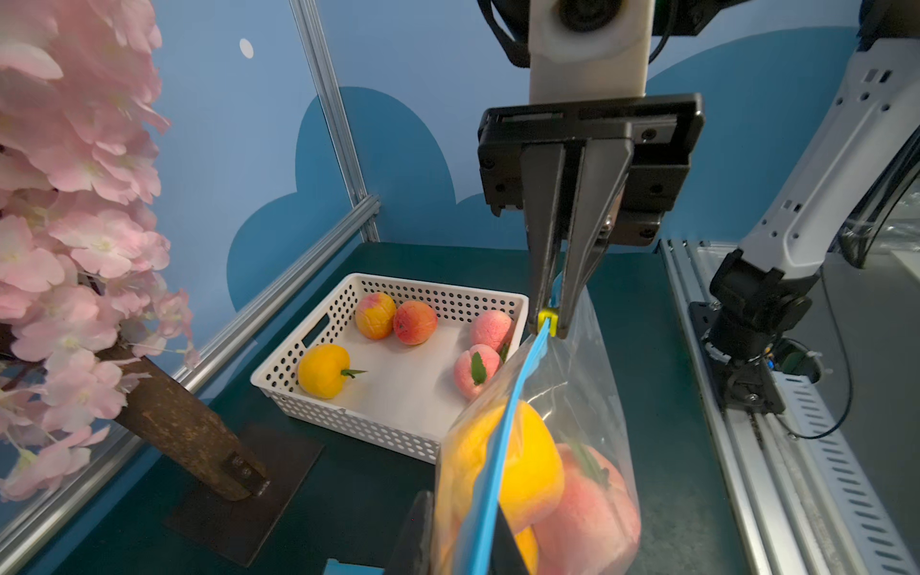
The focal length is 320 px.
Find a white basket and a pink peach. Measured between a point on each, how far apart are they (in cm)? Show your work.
White basket: at (397, 408), depth ≈ 45.4 cm
Pink peach: at (490, 330), depth ≈ 48.3 cm
Difference in the image plane ≈ 16.7 cm
Depth difference = 48.3 − 45.4 = 2.9 cm
Distance = √(difference in the image plane² + depth difference²) = √(16.7² + 2.9²) = 16.9 cm
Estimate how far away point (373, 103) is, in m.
0.665
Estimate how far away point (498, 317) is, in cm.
48.5
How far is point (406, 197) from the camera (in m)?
0.767
